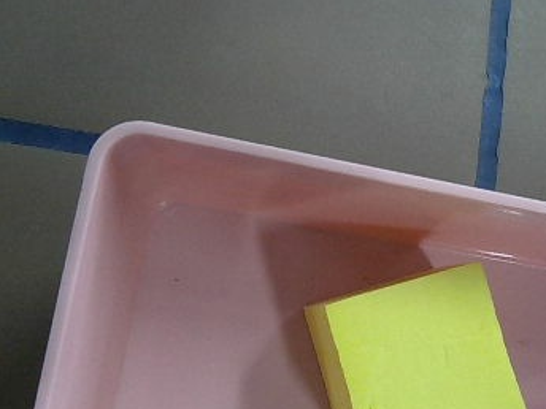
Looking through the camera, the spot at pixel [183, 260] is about 32 cm away.
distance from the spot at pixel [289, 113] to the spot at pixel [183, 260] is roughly 8 cm
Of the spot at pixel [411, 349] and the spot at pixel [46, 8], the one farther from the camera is the spot at pixel [46, 8].
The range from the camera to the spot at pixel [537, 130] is 34 cm.
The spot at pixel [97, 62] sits 33 cm from the camera.
